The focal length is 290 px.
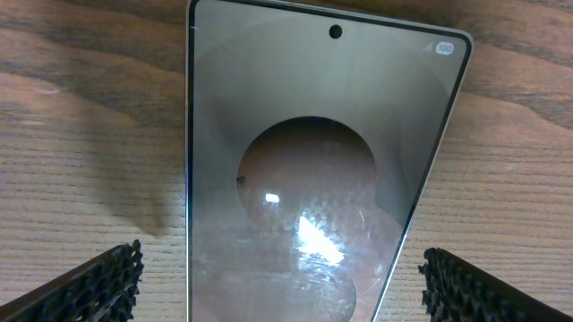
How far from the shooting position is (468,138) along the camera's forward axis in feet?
0.333

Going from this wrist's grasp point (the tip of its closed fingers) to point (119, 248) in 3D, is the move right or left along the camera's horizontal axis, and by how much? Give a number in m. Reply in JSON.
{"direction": "left", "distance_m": 0.052}

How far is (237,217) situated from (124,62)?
2.37 inches

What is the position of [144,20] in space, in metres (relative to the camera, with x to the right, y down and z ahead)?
(-0.040, -0.039, 0.080)

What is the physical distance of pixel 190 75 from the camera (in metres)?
0.082

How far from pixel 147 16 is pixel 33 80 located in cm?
3.9

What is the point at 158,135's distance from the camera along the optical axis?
9.3 cm

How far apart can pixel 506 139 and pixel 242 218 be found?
98 mm

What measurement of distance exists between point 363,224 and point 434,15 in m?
0.072

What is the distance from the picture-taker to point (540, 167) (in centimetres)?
10.9

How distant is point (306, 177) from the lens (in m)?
0.098

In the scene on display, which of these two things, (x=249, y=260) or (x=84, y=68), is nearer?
(x=84, y=68)

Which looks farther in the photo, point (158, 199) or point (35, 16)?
point (158, 199)

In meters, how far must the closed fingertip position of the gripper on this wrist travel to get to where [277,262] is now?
0.018

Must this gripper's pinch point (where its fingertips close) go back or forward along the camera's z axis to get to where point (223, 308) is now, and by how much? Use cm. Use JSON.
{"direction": "forward", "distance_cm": 2.7}

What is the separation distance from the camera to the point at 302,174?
98mm

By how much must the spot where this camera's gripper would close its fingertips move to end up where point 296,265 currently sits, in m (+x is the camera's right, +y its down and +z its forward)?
(0.004, 0.007, 0.019)

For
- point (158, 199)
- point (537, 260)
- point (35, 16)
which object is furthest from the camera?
point (537, 260)

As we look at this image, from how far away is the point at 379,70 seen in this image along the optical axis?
0.281 ft

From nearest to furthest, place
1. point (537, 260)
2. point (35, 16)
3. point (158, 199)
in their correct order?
1. point (35, 16)
2. point (158, 199)
3. point (537, 260)

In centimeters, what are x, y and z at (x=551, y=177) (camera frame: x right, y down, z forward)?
(10.1, 0.6, 11.1)

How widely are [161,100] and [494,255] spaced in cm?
14.6

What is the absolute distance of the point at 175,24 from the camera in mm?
81

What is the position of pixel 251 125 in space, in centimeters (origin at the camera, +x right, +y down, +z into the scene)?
(-1.1, -1.1, 8.9)

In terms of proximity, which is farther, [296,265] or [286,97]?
[296,265]

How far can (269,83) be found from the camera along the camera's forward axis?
0.085 metres

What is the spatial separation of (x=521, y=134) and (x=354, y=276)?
0.267ft
